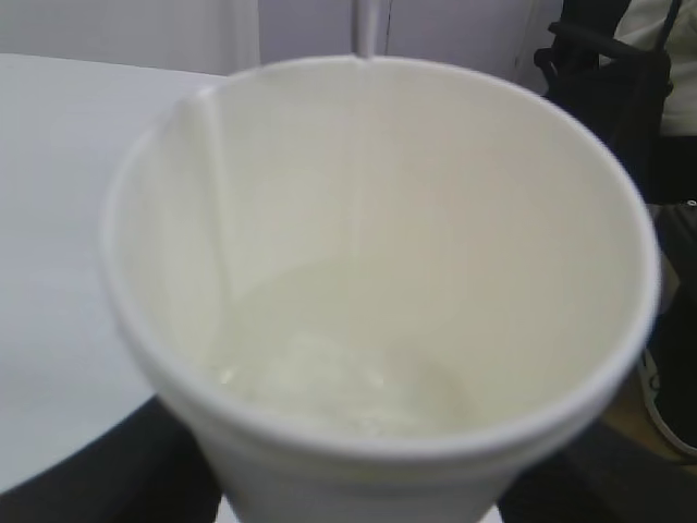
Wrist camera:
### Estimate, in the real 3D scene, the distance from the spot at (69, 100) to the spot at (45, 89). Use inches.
Around 1.6 in.

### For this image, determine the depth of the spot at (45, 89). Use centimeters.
It's roughly 58.2 cm from the lens.

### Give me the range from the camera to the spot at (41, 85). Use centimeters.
59.1 cm, roughly.

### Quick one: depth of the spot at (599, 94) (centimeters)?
The camera is 95.8 cm from the spot at (599, 94).

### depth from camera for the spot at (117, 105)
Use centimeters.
56.4 cm or so.

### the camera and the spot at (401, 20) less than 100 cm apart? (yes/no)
No

